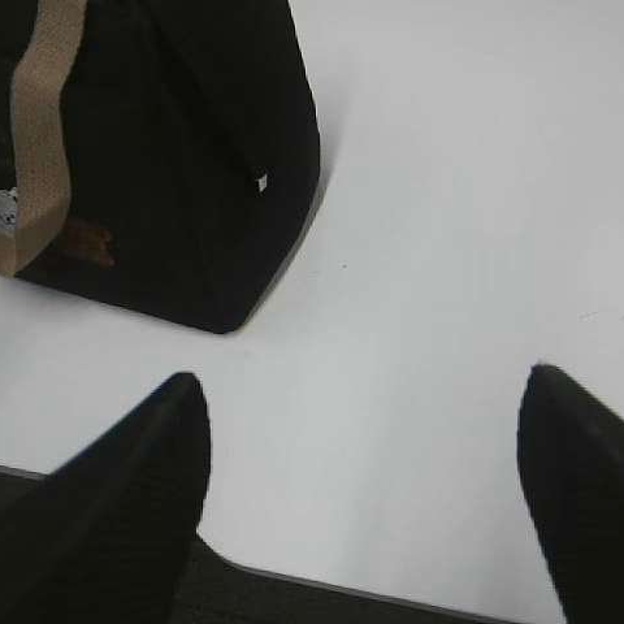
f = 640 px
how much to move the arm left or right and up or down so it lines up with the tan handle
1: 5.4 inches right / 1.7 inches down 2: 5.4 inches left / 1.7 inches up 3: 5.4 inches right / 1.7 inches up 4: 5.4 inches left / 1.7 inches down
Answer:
2
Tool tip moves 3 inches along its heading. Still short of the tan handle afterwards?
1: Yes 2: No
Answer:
1
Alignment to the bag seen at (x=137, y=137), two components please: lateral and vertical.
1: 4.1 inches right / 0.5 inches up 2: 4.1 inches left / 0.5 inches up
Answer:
2
